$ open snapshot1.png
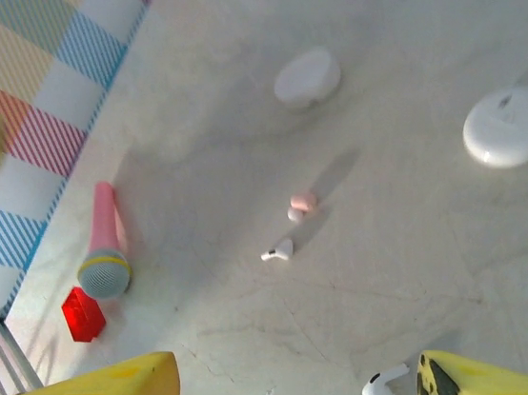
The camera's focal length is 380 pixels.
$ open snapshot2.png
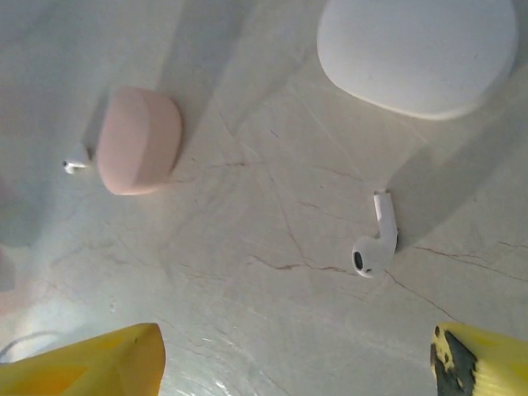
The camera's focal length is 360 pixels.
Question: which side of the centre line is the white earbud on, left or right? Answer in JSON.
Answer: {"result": "right"}

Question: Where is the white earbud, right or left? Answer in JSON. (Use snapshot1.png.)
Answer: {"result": "right"}

